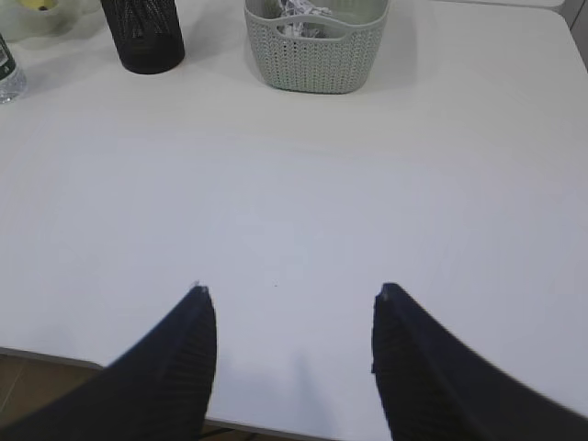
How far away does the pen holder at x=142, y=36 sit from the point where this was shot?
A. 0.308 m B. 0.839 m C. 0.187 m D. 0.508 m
D. 0.508 m
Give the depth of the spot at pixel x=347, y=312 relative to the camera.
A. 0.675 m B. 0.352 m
B. 0.352 m
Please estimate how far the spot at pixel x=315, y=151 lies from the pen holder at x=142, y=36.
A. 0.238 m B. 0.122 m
A. 0.238 m
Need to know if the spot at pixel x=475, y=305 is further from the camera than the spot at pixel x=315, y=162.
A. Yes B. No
B. No
